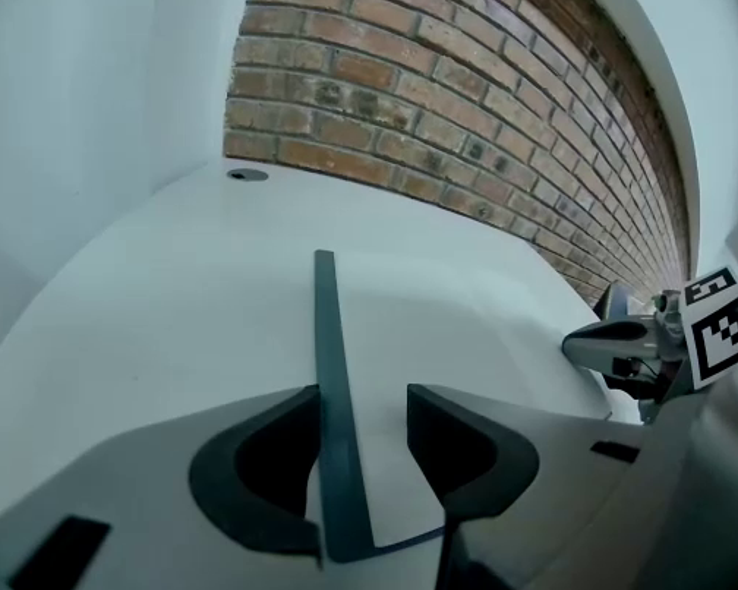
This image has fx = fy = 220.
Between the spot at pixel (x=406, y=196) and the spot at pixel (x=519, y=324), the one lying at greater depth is the spot at pixel (x=406, y=196).
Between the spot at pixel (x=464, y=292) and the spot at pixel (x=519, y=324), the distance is 73 mm.
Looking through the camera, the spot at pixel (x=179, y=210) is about 182 mm away.
